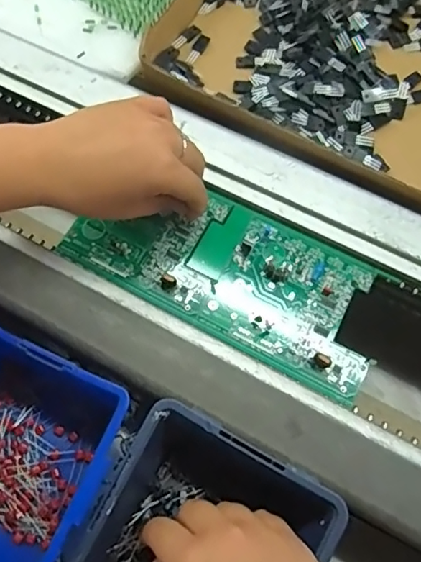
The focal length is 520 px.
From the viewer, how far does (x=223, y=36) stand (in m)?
0.43

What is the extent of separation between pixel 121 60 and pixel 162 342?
23.8 centimetres

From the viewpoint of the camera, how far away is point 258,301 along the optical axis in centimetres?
35.4

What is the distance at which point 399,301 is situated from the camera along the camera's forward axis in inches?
15.35

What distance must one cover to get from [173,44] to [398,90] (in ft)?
0.60

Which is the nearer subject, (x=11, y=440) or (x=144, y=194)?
(x=144, y=194)

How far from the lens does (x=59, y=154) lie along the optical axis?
28.5 centimetres

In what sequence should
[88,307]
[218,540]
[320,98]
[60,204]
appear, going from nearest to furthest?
[218,540] < [60,204] < [88,307] < [320,98]

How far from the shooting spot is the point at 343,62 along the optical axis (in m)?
0.41

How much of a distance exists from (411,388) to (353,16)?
307 millimetres

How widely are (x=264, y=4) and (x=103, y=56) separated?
0.481 feet

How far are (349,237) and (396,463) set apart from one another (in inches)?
5.65

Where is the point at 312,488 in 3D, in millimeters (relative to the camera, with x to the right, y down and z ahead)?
(55, 112, 298)

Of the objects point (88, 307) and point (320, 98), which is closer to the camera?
point (88, 307)

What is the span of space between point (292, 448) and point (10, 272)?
210mm

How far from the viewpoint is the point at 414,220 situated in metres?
0.37

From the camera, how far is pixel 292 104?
39.3cm

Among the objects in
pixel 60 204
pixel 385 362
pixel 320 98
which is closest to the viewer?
pixel 60 204

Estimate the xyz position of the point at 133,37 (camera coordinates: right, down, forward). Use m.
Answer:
(-0.065, -0.204, 0.423)

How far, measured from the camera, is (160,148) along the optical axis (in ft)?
0.98

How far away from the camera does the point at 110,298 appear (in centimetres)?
33.9

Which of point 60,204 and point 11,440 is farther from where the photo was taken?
point 11,440

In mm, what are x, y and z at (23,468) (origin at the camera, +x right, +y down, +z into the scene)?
(-123, 122, 348)
